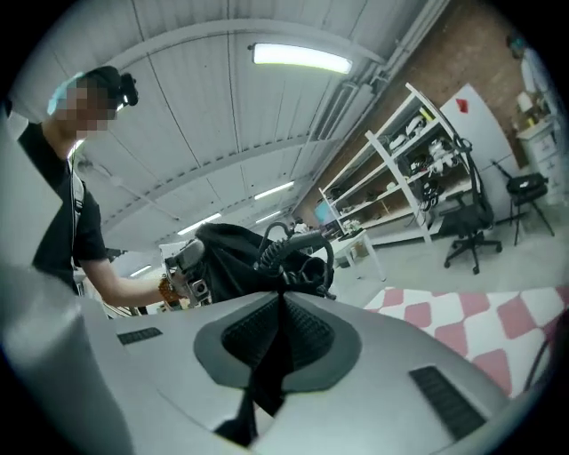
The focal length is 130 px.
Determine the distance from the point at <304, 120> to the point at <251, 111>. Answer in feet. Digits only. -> 3.6
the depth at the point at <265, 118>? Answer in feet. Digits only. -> 5.9
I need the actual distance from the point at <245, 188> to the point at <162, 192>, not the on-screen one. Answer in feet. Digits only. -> 7.0
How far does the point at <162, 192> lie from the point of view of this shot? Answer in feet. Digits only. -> 6.3
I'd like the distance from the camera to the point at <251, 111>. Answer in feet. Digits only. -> 5.1
